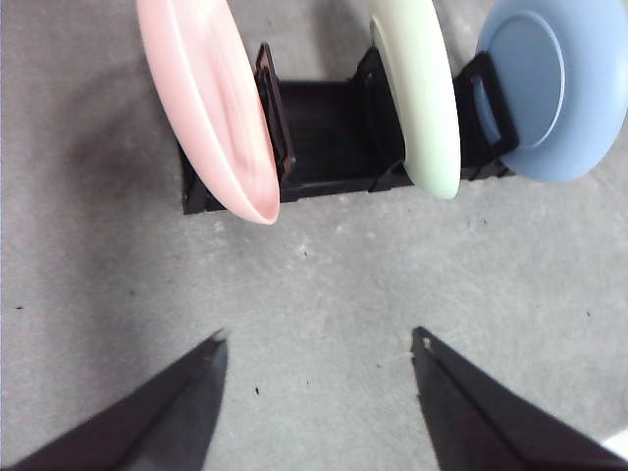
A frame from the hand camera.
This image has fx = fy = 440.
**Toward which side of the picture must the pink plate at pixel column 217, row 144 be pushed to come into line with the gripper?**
right

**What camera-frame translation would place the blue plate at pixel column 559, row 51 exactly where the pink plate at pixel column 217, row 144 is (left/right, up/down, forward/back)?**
left: 24.5 centimeters, down: 10.1 centimeters, back: 12.9 centimeters

